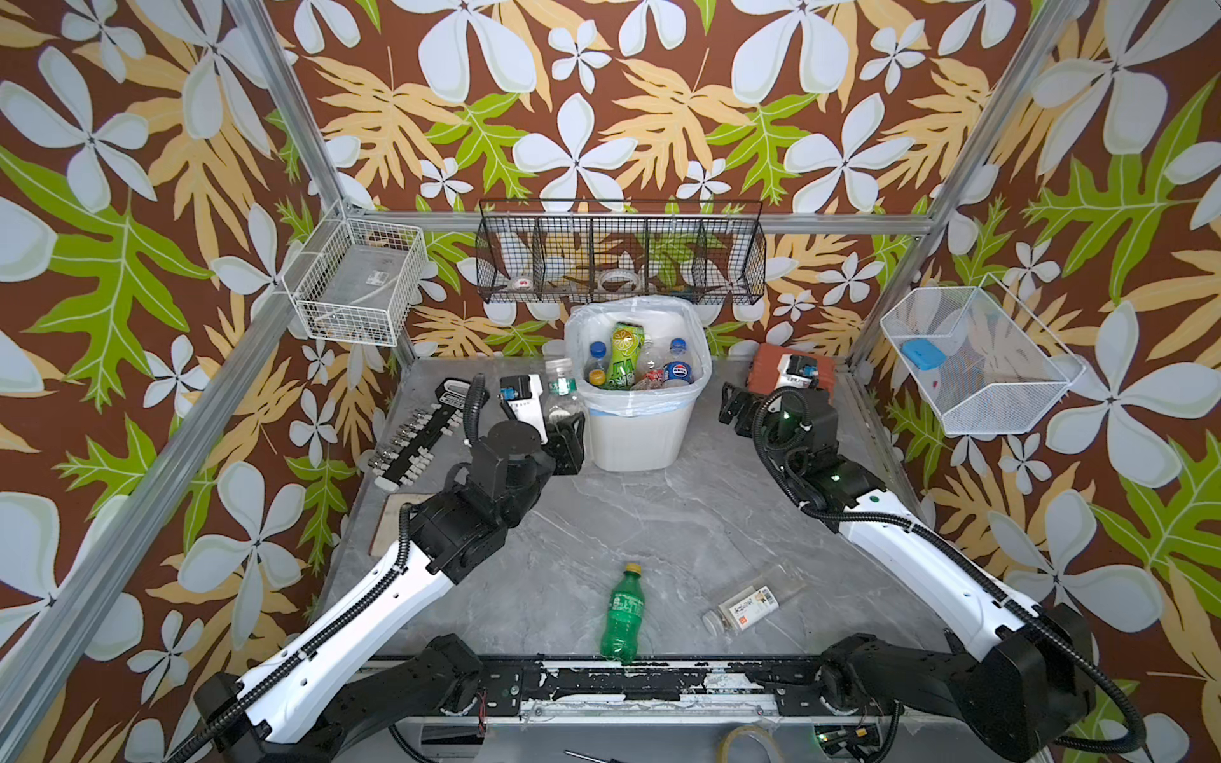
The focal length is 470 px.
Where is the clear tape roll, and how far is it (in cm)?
(613, 280), 99.8 cm
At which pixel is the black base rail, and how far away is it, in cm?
(842, 684), 66.2 cm
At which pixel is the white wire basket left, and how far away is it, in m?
(355, 281), 0.863 m
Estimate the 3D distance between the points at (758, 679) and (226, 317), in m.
0.97
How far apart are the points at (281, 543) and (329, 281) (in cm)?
46.8
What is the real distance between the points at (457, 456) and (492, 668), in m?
0.44
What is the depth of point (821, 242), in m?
1.00
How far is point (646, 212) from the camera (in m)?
0.94
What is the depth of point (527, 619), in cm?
83.1
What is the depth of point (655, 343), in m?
0.98
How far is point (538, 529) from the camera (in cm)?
94.0
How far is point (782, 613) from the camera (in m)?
0.83
